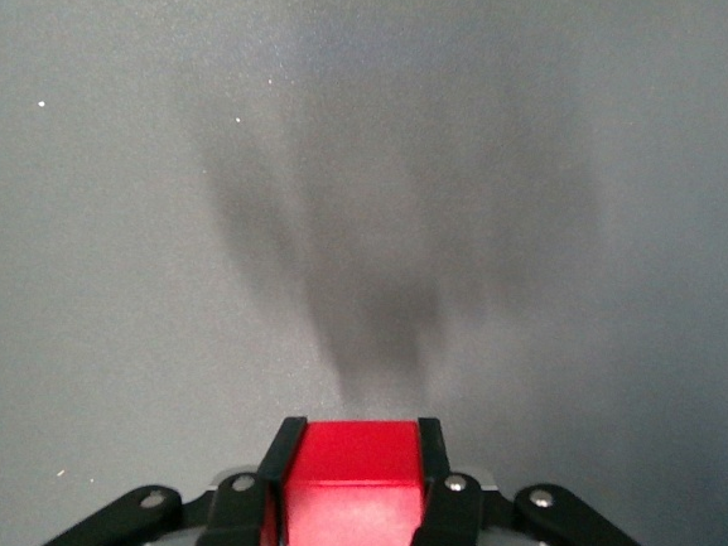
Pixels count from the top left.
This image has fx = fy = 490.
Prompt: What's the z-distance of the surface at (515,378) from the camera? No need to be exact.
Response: Approx. 19 centimetres.

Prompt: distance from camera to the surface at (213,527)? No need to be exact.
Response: Approx. 9 centimetres.

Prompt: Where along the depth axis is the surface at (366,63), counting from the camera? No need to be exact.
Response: Approx. 18 centimetres.

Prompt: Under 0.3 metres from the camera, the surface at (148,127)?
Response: Yes.

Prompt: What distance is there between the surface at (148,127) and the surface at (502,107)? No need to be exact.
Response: Approx. 13 centimetres.

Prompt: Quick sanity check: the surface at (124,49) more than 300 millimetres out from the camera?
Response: No.

